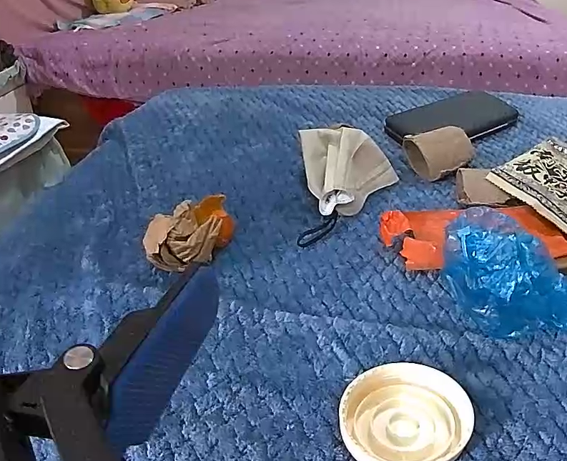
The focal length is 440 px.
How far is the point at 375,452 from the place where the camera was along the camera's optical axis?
0.18m

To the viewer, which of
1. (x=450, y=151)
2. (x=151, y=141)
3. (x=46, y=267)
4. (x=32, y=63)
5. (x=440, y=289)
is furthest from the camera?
(x=32, y=63)

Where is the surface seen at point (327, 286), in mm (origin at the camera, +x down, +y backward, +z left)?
(37, -287, -28)

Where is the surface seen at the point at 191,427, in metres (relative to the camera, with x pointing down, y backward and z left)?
(0.102, -0.209, 0.052)

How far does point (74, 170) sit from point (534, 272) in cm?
44.3

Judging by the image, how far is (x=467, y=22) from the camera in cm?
112.4

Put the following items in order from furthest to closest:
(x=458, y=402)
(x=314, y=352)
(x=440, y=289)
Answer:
(x=440, y=289), (x=314, y=352), (x=458, y=402)

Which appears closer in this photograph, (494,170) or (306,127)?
(494,170)

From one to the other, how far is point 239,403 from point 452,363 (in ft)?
0.37

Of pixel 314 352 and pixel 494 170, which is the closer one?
pixel 314 352

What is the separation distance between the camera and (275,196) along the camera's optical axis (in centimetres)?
39.0

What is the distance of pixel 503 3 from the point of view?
1737 millimetres

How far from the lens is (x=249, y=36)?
3.815 ft

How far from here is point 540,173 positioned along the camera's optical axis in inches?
12.38

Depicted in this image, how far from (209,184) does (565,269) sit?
12.07 inches

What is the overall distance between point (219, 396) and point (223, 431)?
2.2 cm

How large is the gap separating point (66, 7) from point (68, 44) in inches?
19.54

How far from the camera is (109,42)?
1.27 metres

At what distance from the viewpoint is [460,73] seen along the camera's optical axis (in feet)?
3.21

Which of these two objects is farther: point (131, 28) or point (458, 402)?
point (131, 28)

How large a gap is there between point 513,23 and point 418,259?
4.129 ft

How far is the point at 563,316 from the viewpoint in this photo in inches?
8.28

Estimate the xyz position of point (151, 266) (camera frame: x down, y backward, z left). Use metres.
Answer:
(0.029, -0.312, 0.097)
